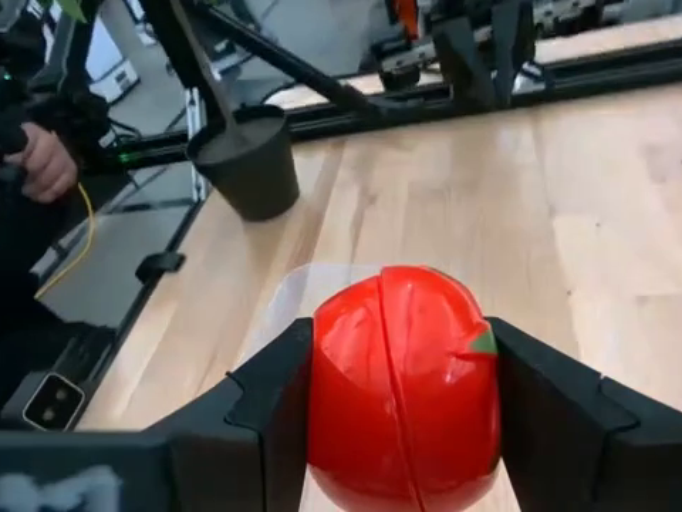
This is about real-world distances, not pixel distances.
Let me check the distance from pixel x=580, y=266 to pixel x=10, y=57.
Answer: 71.6 centimetres
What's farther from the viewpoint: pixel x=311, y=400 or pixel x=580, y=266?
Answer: pixel x=580, y=266
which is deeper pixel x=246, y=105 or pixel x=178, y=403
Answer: pixel x=246, y=105
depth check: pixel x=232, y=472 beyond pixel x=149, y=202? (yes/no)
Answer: no
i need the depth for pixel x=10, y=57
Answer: 59.9 centimetres
